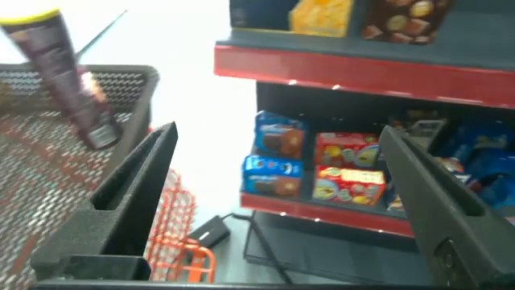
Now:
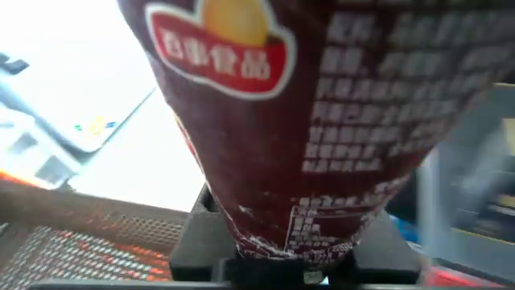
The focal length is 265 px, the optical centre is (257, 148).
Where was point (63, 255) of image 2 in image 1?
out of view
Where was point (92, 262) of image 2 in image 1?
out of view
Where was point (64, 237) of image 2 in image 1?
out of view
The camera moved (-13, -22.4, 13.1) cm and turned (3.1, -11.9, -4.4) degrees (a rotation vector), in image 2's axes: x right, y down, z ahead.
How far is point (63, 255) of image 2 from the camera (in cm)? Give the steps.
Match in image 1: out of view, so can't triangulate
Depth ≈ 40.8 cm
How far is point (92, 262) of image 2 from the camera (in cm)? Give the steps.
Match in image 1: out of view, so can't triangulate
Depth ≈ 39.7 cm
